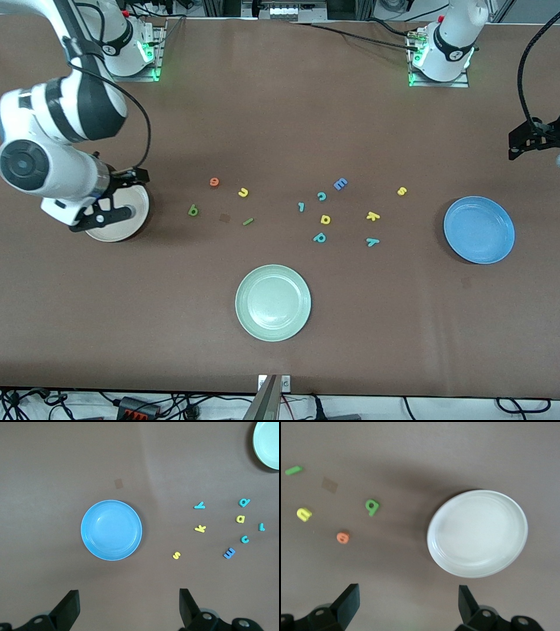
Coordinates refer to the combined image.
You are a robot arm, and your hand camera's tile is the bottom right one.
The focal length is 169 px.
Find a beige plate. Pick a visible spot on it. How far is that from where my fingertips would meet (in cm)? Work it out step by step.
Where the fingertips would meet: at (410, 588), depth ≈ 16.4 cm
Beige plate: at (478, 533), depth ≈ 35.9 cm
Forward = object depth - fingertip depth = 35.9 - 16.4 = 19.5 cm
Right of the fingertips ≈ 13.2 cm
Down from the fingertips ≈ -4.6 cm
Distance = √(forward² + right² + down²) = √(19.5² + 13.2² + (-4.6)²) = 24.0 cm
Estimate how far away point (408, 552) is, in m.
0.391
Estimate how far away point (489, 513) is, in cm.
34.0
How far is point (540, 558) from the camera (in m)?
0.381
